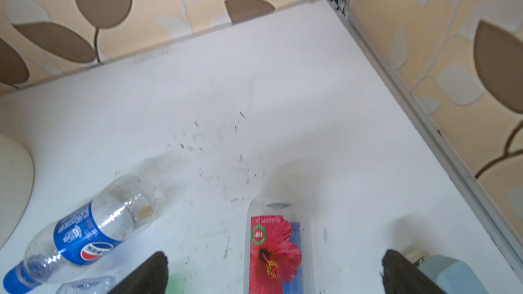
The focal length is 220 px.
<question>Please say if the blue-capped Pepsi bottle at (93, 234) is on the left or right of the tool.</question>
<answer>left</answer>
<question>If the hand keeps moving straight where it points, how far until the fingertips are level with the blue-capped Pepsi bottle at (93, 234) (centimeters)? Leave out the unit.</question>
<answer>9.6</answer>
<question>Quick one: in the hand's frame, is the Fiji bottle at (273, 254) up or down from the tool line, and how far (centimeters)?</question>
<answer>down 8.0</answer>
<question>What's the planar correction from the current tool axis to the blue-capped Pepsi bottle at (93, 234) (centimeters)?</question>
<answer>left 18.4 / down 9.1</answer>
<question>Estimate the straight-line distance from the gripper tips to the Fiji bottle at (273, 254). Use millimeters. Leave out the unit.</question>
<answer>102</answer>
